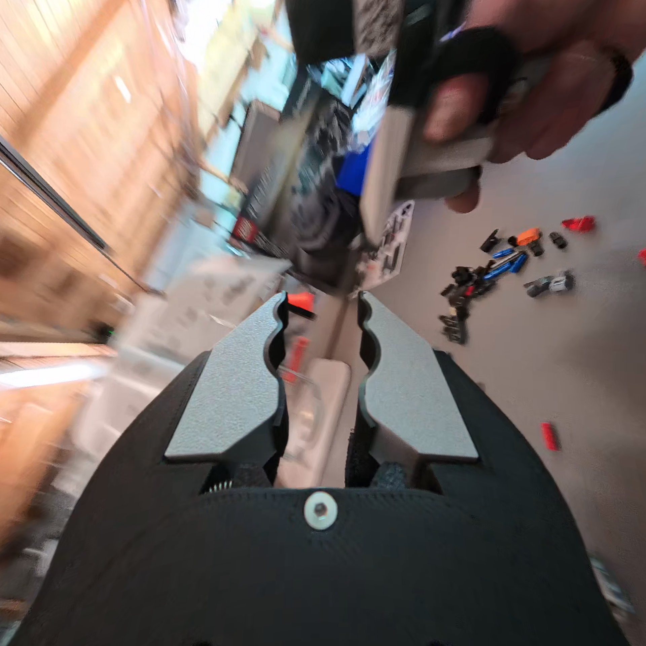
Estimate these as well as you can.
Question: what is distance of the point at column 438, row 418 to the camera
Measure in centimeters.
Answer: Around 7.0cm.

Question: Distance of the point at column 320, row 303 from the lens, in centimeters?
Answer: Estimated at 70.4cm.

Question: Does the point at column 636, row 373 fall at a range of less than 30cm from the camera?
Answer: Yes.

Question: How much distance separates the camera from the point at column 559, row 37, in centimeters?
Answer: That's 12.8cm.

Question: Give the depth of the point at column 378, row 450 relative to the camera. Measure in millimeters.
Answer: 71mm or so.

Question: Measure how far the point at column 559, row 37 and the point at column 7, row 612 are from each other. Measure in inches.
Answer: 347.3in

